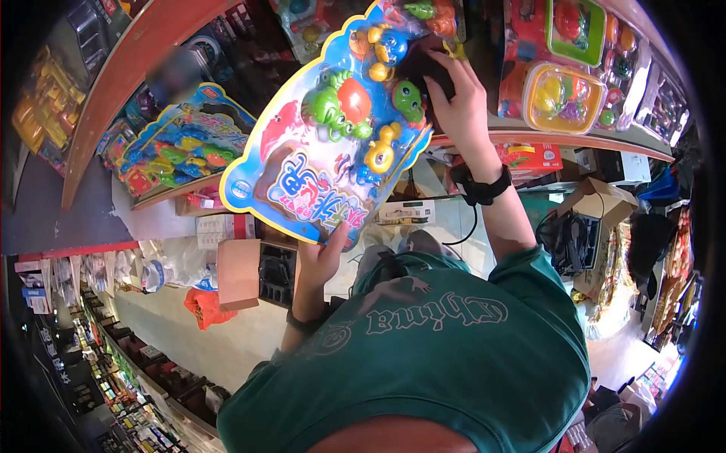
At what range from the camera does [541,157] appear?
55.7cm

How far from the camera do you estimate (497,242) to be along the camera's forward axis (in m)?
0.322

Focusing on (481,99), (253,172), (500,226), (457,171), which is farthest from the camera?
(457,171)

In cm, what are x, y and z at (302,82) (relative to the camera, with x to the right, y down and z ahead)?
(-5.0, -13.2, 19.6)

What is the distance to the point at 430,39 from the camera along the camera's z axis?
0.231m

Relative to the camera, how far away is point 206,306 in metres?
1.492

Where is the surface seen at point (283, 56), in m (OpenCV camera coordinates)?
(-0.174, -0.405, 0.459)

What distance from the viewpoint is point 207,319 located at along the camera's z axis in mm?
1518

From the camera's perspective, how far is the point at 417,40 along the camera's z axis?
0.226 m

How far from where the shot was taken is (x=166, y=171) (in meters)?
0.456

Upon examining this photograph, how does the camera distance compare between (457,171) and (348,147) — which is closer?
(348,147)

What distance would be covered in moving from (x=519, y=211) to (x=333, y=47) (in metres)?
0.334

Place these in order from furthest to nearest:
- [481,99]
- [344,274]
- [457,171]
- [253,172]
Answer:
1. [344,274]
2. [457,171]
3. [481,99]
4. [253,172]

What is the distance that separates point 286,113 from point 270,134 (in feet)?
0.083

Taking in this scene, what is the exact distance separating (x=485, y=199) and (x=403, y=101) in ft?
0.603

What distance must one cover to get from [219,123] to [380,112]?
0.861 ft

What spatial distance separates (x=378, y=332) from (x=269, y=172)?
208 mm

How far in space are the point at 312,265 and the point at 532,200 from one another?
1468 mm

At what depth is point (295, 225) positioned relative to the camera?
0.271m

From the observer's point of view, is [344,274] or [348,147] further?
[344,274]

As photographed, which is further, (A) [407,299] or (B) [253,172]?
(A) [407,299]

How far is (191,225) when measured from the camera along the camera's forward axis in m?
1.138

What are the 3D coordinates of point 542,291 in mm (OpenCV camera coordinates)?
(240, 94, 213)
